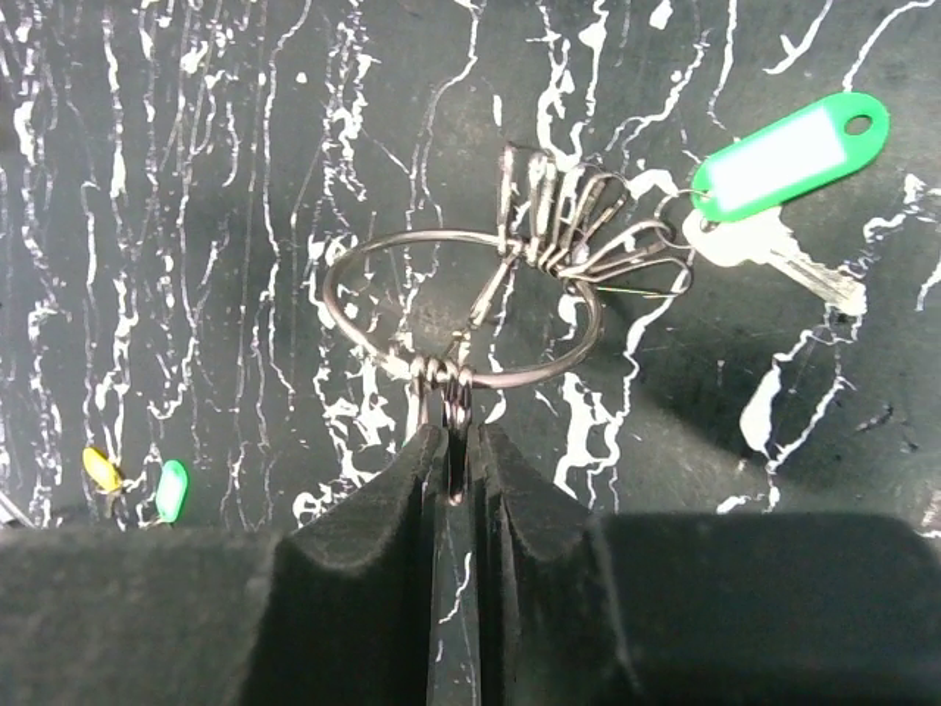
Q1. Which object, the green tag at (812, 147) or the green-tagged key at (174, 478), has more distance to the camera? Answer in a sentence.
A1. Between the green tag at (812, 147) and the green-tagged key at (174, 478), the object deeper in the scene is the green-tagged key.

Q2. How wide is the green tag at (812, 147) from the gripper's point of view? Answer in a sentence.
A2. The estimated width of the green tag at (812, 147) is 2.1 cm.

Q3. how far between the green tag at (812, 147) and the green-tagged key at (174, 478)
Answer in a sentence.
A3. The segment joining the green tag at (812, 147) and the green-tagged key at (174, 478) has a length of 38.2 cm.

